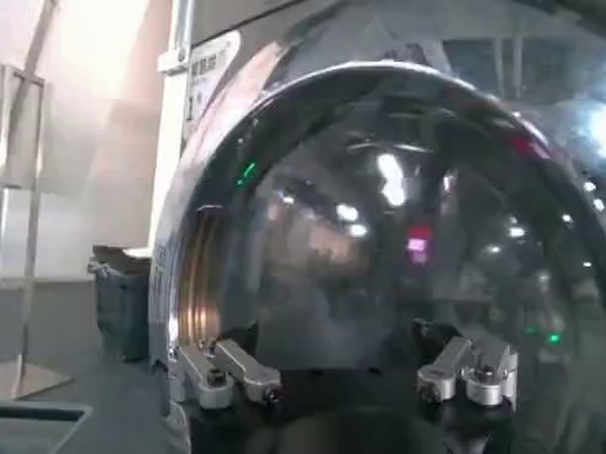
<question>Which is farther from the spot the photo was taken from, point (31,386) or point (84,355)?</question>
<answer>Point (84,355).</answer>
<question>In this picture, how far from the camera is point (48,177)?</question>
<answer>1.52 m.</answer>
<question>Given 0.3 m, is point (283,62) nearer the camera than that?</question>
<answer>No.</answer>
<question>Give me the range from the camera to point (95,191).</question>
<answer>3.18 m.</answer>
